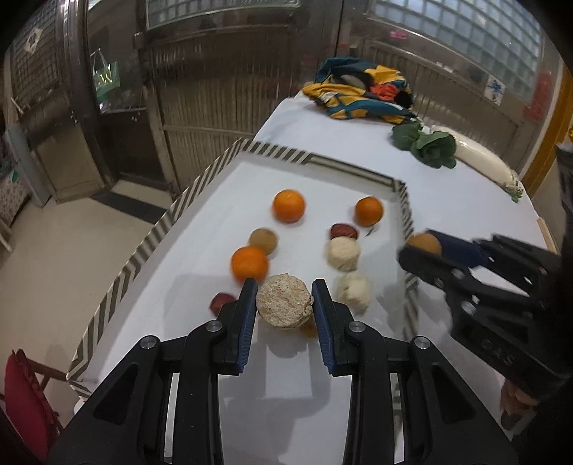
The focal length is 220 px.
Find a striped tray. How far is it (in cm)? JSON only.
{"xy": [201, 186], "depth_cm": 22.0}
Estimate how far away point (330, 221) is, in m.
0.235
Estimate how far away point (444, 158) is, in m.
0.365
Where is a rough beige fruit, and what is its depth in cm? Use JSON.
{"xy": [284, 304], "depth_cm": 10.9}
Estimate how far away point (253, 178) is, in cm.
27.3
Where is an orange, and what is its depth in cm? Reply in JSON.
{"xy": [249, 264], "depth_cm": 16.6}
